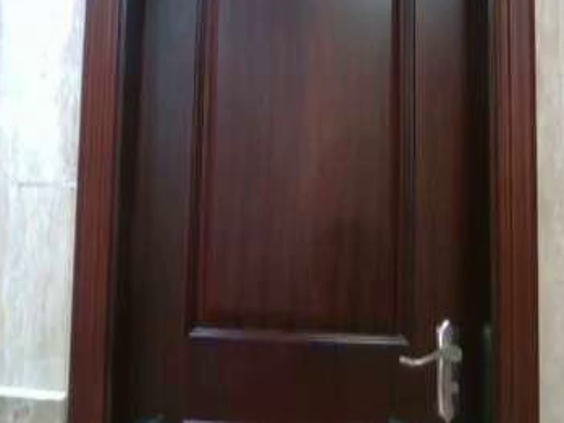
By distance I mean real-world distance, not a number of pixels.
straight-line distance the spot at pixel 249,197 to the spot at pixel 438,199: 15 inches
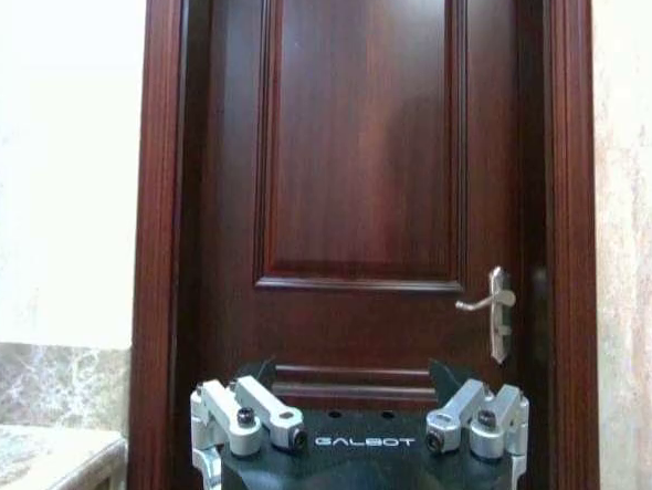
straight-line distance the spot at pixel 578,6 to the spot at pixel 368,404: 27 inches
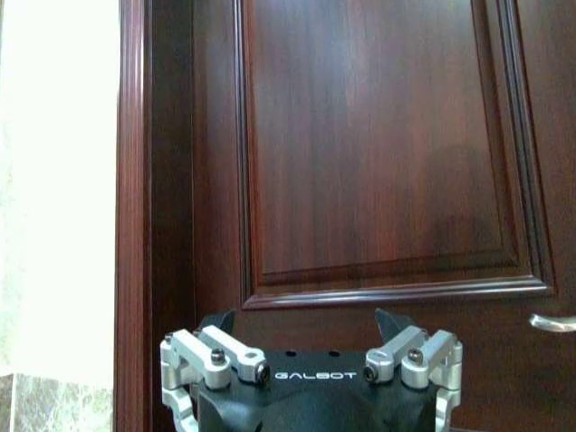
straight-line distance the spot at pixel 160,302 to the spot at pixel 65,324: 11 inches
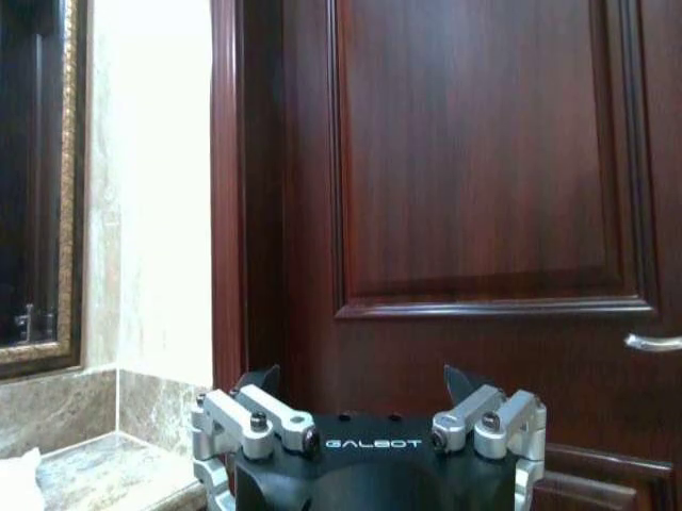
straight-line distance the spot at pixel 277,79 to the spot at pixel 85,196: 20 inches
